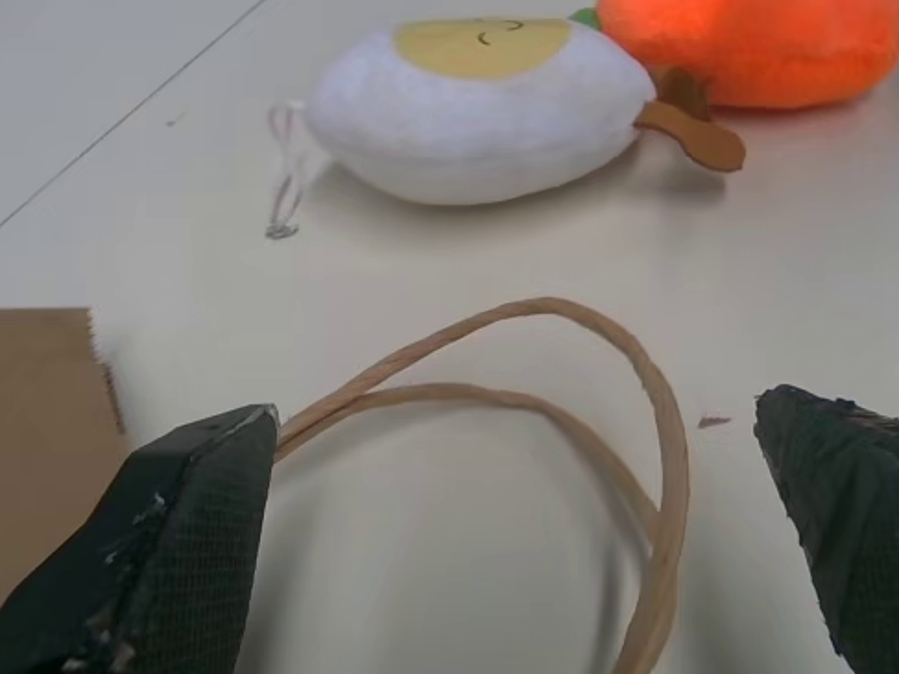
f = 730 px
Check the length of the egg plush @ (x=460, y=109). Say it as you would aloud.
Twelve centimetres.
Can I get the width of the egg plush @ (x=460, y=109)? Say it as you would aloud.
Five centimetres.
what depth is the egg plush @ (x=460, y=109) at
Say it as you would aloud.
Eighteen centimetres.
